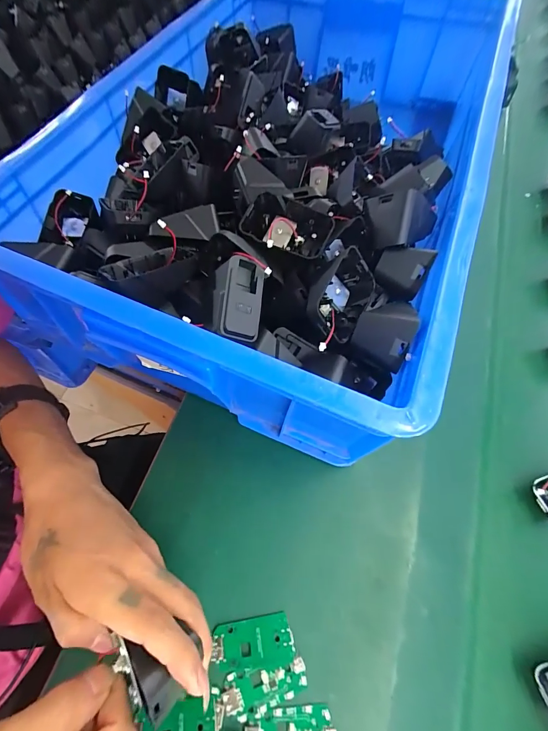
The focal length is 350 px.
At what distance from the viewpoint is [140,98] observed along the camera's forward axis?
0.402 metres

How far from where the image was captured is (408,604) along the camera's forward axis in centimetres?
29.3

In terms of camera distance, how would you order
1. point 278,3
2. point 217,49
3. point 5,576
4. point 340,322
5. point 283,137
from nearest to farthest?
point 340,322, point 5,576, point 283,137, point 217,49, point 278,3

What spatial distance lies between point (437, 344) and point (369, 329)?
0.046m

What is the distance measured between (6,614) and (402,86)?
0.907m

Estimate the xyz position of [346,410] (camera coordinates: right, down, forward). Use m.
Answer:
(0.041, 0.028, 0.216)

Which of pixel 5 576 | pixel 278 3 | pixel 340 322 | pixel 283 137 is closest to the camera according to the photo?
pixel 340 322

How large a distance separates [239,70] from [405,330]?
1.396 ft

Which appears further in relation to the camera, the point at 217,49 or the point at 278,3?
the point at 278,3

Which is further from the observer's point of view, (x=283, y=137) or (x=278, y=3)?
(x=278, y=3)

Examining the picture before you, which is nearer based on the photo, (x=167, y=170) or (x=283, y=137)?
(x=167, y=170)

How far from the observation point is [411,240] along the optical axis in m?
0.306

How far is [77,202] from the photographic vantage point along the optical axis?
0.339 metres

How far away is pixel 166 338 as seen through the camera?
0.753ft

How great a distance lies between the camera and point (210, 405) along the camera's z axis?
14.06 inches

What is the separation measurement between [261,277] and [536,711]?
0.398 metres

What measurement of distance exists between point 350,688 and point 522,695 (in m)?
0.138

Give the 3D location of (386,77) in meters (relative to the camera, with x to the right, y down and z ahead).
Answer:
(0.178, -0.475, 0.618)

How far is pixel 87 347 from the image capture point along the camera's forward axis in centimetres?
36.2

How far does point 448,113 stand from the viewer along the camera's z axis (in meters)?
0.636

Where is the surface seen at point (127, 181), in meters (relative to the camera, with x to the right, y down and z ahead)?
(-0.158, -0.192, 0.363)

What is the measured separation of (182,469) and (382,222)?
29.0 cm

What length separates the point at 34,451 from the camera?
9.78 inches
